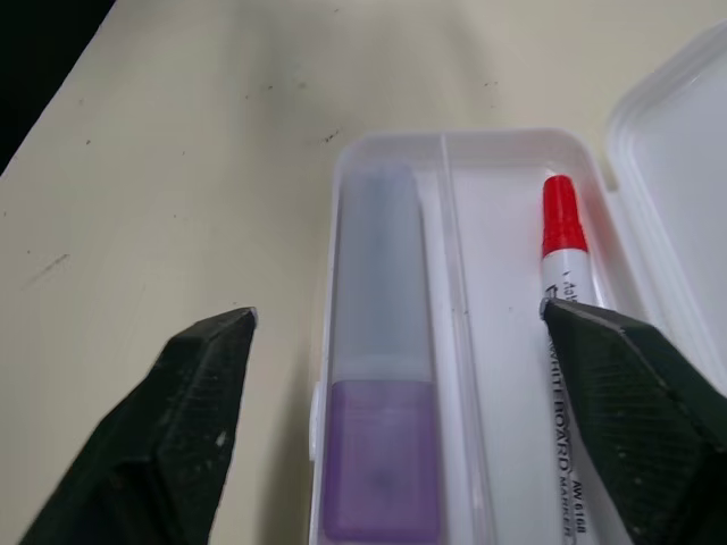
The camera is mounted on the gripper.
The lilac marker @ (x=381, y=477) nearer to the lens than the point at (x=504, y=337)?
Answer:
yes
The point at (x=243, y=346) nearer to the lens than the point at (x=408, y=303)?
Answer:
yes
The point at (x=477, y=167) nearer to the lens than the point at (x=295, y=315)?
Answer:
no
How far is the point at (x=508, y=350) from where the picture was taken?
Answer:
Its depth is about 13.3 cm.
Checking: how far is the lilac marker @ (x=381, y=477) from the point at (x=504, y=337)?
Answer:
Roughly 5.7 cm in a straight line.
